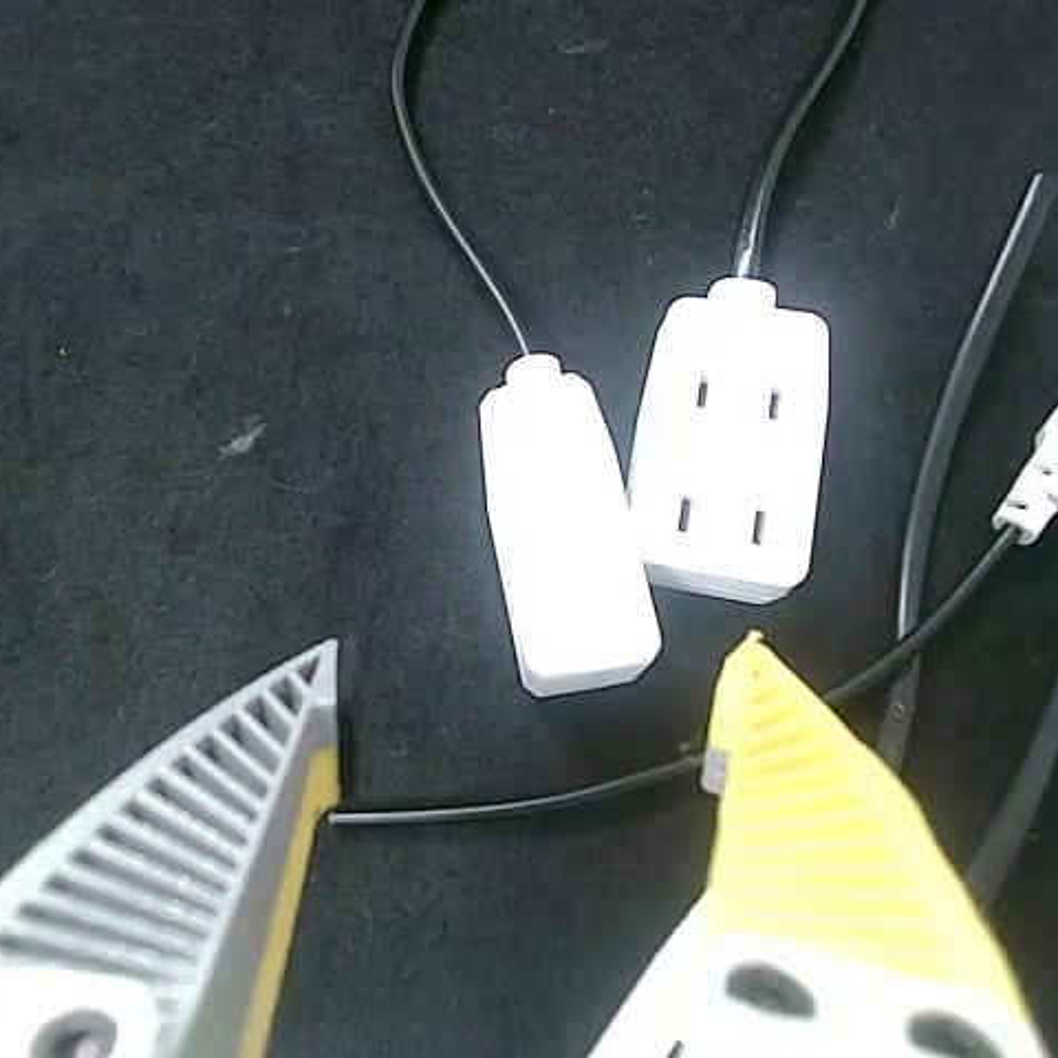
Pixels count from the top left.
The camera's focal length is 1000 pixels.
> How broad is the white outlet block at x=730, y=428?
The physical width of the white outlet block at x=730, y=428 comes out to 2.9 centimeters.
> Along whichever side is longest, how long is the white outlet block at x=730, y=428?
Lengthwise, the white outlet block at x=730, y=428 comes in at around 5.5 centimeters.
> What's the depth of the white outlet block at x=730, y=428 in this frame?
The camera is separated from the white outlet block at x=730, y=428 by 16.0 centimeters.
